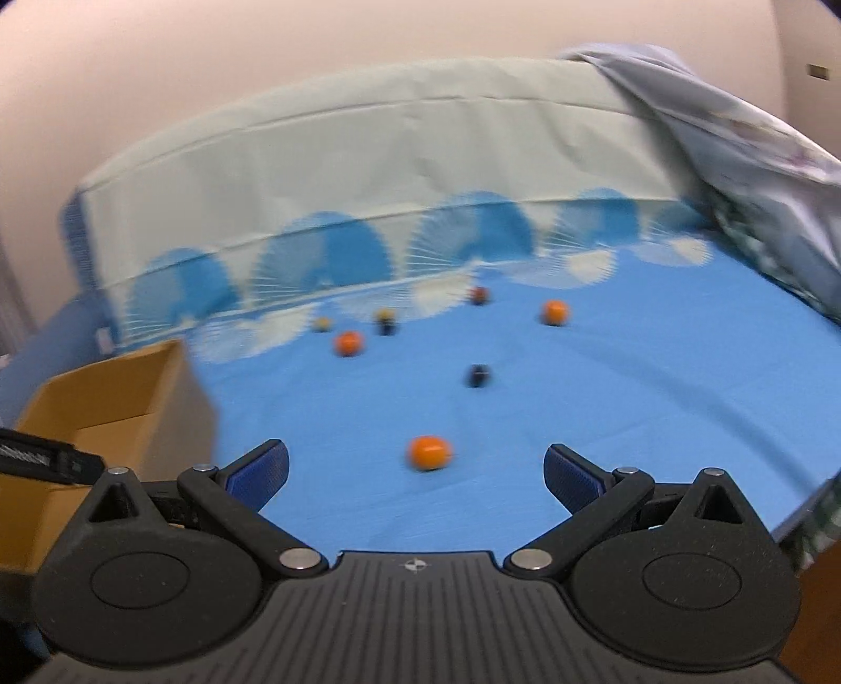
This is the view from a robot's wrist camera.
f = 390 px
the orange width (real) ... 4.7 centimeters
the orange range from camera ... 38.9 centimeters
